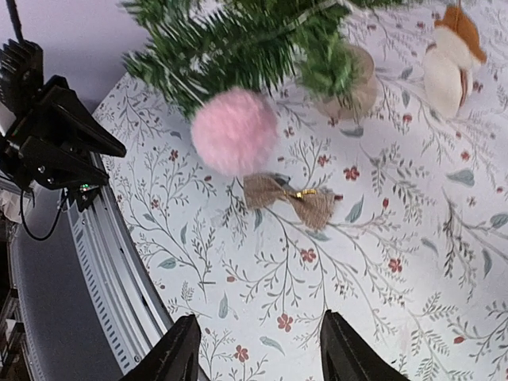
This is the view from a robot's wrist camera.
1. If someone said the burlap bow is nearer the camera than the pink pompom, would they be wrong or right?
(1) wrong
(2) right
1
2. Approaching the burlap bow to sweep it over to the pink pompom: come at it from the left or right, in camera terms?
(1) right
(2) left
1
3. Pushing the burlap bow away from the pink pompom: left or right, camera view?
(1) right
(2) left
1
